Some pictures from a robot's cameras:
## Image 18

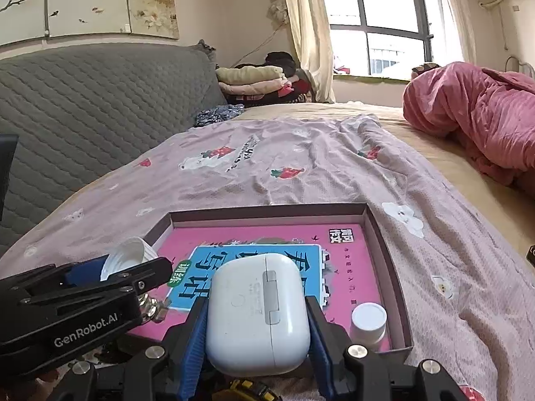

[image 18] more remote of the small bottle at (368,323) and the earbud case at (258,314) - the small bottle
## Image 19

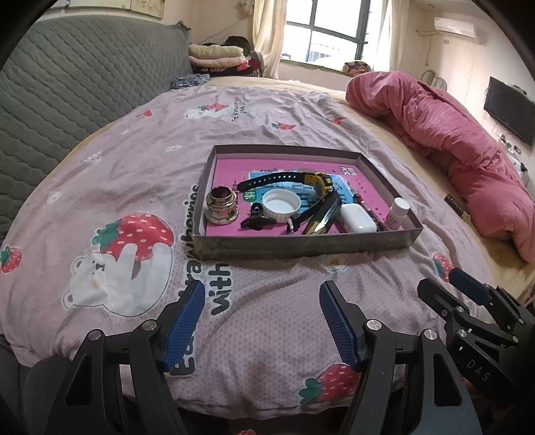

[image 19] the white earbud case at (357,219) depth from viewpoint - 246 millimetres
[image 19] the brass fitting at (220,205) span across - 37 millimetres
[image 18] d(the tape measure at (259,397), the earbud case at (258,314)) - 96 millimetres
